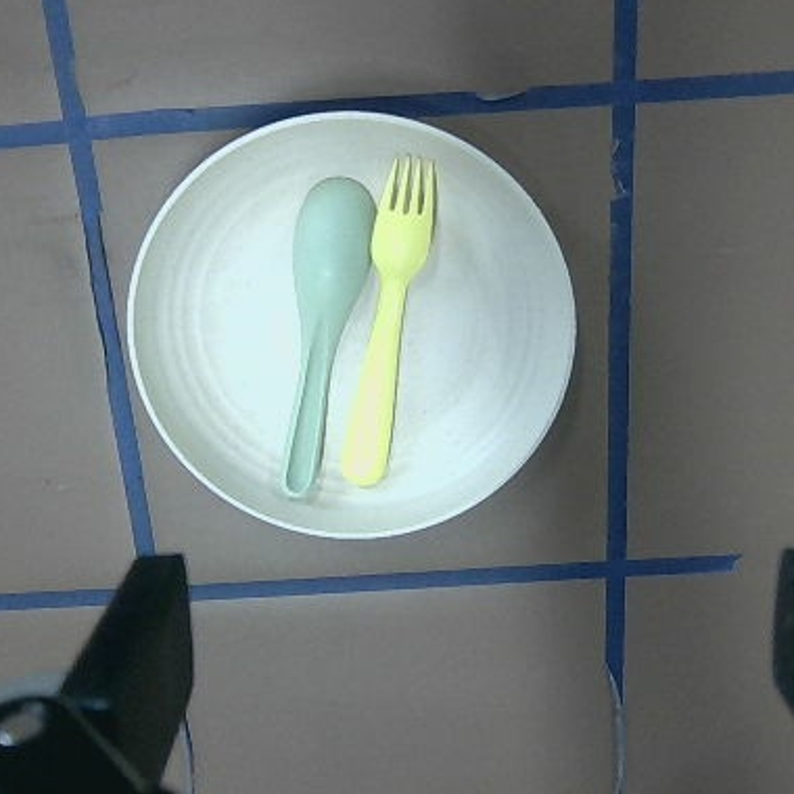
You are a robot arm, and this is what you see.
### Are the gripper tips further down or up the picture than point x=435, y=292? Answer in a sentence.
In the picture, the gripper tips appear further down.

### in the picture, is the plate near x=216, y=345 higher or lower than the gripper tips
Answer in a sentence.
In the picture, the plate near x=216, y=345 appears higher than the gripper tips.

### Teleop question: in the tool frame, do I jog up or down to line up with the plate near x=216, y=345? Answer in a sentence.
In the tool frame, pointing straight at the plate near x=216, y=345 requires the gripper to move down.

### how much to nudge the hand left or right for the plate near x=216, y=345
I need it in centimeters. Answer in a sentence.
For the fingers to line up with the plate near x=216, y=345, the hand should shift 11.0 cm left.

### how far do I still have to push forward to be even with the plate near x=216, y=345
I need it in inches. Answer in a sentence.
The along-axis distance from the fingertips to the plate near x=216, y=345 works out to 11.9 in.

